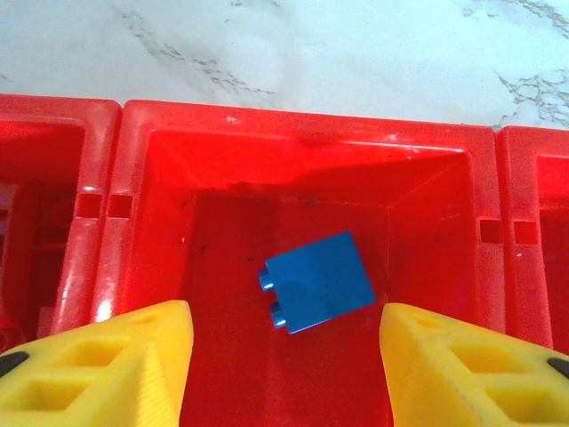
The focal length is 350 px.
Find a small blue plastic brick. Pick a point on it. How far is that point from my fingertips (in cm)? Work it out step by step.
Where the fingertips would meet: pixel (286, 320), depth ≈ 9.5 cm
Small blue plastic brick: pixel (318, 282), depth ≈ 14.5 cm
Forward = object depth - fingertip depth = 14.5 - 9.5 = 5.0 cm
Right of the fingertips ≈ 1.4 cm
Down from the fingertips ≈ 0.0 cm
Distance = √(forward² + right² + down²) = √(5.0² + 1.4² + 0.0²) = 5.2 cm
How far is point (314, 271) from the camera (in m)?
0.146
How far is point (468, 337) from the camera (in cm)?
7.1
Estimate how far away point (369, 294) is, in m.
0.144
